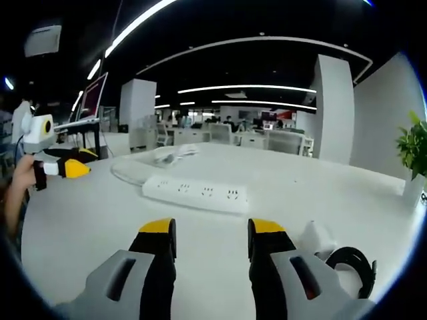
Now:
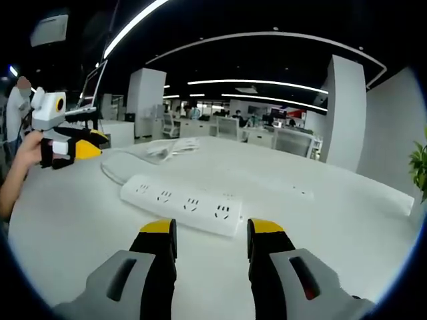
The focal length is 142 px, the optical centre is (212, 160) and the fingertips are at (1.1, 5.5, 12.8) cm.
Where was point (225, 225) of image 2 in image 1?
[235, 204]
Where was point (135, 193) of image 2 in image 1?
[157, 188]
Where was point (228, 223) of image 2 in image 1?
[238, 202]
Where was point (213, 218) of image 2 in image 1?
[226, 199]
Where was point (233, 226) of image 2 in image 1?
[242, 205]
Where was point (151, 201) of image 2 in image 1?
[173, 192]
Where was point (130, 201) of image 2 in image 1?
[152, 196]
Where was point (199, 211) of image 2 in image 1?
[214, 195]
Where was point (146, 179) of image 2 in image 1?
[163, 178]
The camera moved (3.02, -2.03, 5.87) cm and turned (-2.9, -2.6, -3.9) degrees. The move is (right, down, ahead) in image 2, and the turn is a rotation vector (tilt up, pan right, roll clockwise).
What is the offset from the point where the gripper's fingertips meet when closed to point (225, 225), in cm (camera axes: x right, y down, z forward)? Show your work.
Same point in image 1: (235, 204)
Lens distortion: too large to triangulate
Depth ≈ 18.1 cm
Right of the camera ≈ 1.9 cm
Down from the camera ≈ 9.0 cm
From the fingertips = (right, down, depth) − fingertips = (1.9, 9.0, 18.1) − (1.1, 5.5, 12.8) = (0.8, 3.5, 5.3) cm
Between the fingers? no
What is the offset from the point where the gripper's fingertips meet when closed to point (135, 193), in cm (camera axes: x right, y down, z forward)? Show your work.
Same point in image 1: (157, 188)
Lens distortion: too large to triangulate
Depth ≈ 21.1 cm
Right of the camera ≈ -12.9 cm
Down from the camera ≈ 5.5 cm
From the fingertips = (right, down, depth) − fingertips = (-12.9, 5.5, 21.1) − (1.1, 5.5, 12.8) = (-14.0, 0.0, 8.3) cm
Between the fingers? no
